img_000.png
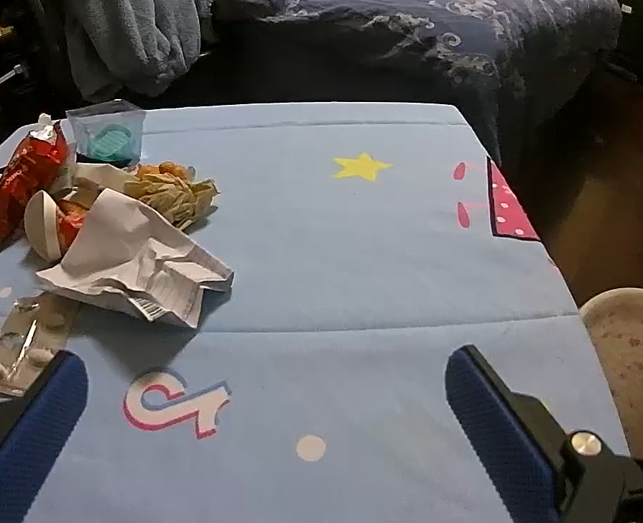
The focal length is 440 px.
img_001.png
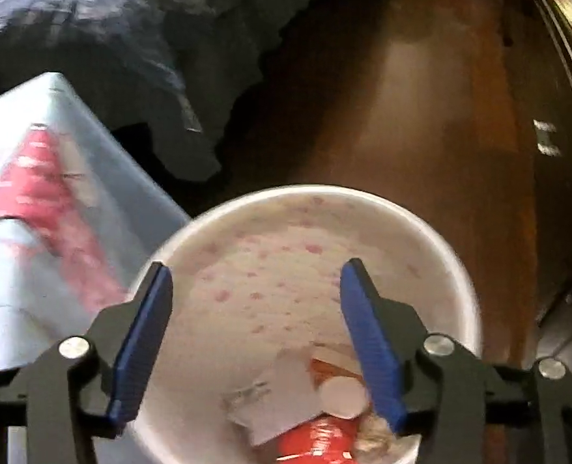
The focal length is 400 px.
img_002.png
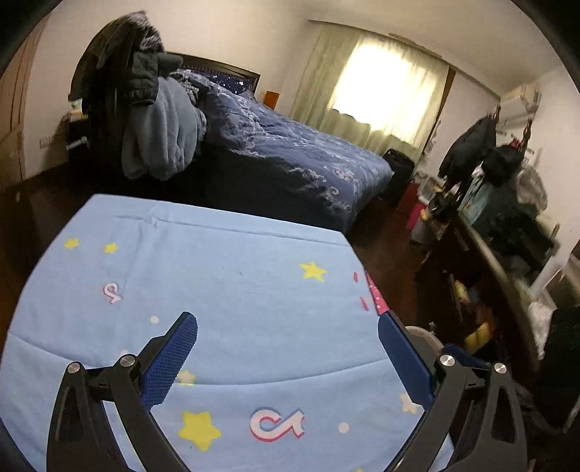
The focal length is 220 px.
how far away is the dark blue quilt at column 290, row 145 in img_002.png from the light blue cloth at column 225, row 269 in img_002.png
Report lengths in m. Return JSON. {"result_m": 0.68}
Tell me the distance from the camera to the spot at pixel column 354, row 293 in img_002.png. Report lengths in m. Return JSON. {"result_m": 0.36}
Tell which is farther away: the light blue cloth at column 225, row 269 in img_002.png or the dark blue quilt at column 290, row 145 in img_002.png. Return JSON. {"result": "dark blue quilt"}
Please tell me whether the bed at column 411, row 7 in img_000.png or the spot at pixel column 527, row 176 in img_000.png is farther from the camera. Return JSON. {"result": "spot at pixel column 527, row 176 in img_000.png"}
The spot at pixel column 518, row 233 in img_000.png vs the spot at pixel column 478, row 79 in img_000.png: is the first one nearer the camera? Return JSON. {"result": true}
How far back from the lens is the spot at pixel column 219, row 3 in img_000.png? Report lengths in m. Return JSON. {"result_m": 0.83}
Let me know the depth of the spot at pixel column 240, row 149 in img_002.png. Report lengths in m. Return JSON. {"result_m": 0.75}
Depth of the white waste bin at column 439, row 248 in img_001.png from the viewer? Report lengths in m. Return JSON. {"result_m": 0.23}
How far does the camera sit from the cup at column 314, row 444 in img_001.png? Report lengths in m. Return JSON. {"result_m": 0.34}
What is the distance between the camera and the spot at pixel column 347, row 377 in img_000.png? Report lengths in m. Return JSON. {"result_m": 0.22}
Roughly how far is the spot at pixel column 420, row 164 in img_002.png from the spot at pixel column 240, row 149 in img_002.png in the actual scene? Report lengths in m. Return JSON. {"result_m": 2.79}
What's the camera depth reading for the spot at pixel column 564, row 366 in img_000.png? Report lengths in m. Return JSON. {"result_m": 0.22}
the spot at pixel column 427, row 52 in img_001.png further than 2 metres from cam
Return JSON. {"result": false}
